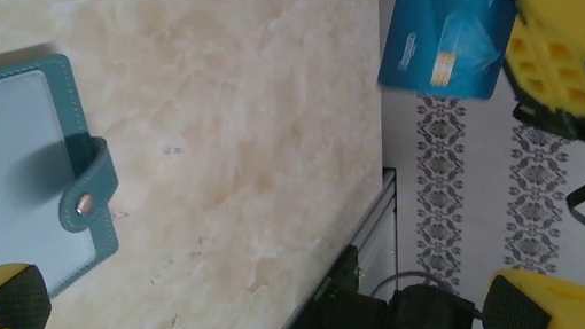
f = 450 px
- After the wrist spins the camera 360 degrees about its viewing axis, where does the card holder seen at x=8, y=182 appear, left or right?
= left
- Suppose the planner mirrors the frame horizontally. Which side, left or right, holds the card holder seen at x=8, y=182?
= right
